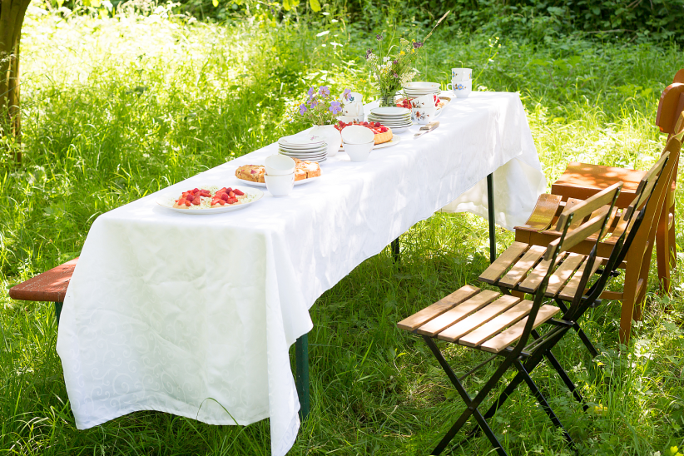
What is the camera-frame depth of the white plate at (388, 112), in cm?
335.5
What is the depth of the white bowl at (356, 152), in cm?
282.4
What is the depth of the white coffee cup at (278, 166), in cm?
248.2
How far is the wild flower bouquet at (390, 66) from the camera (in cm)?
357.4
